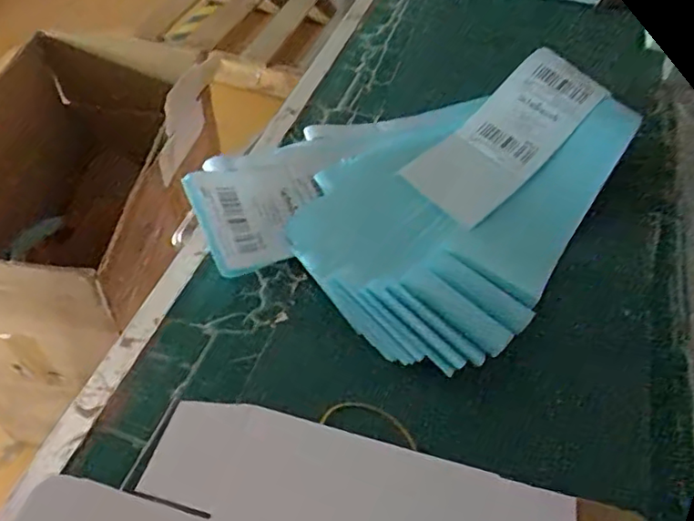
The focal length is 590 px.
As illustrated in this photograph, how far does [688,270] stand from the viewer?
0.48m

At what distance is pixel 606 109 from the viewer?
546 millimetres

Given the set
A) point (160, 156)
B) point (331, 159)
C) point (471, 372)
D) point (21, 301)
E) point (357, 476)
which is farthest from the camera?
point (160, 156)

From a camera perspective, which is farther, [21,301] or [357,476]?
[21,301]

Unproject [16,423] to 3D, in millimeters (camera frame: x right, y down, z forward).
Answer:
(-534, 263, 952)

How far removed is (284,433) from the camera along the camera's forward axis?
36.2 centimetres

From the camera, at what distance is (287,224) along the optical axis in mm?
463

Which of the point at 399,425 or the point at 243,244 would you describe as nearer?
the point at 399,425

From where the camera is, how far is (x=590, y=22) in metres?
0.76

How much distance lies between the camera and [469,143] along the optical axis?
1.792 ft

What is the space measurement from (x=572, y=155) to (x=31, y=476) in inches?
19.35

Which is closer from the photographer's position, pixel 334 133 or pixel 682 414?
pixel 682 414

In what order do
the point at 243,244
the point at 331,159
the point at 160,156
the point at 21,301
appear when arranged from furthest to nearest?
the point at 160,156 → the point at 21,301 → the point at 331,159 → the point at 243,244

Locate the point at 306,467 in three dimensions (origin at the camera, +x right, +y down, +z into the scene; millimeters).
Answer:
(-24, 124, 352)

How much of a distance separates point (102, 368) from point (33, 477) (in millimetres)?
75

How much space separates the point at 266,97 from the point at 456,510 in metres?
1.61

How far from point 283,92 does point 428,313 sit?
1.42m

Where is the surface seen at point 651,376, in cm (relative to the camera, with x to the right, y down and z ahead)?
(22.0, 8.4, 42.5)

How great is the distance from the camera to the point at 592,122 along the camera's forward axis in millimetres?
547

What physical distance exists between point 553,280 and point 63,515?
1.152 ft

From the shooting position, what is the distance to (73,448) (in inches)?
13.99

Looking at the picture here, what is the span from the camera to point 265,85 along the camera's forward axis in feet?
5.81

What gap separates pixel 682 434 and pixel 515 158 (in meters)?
0.27
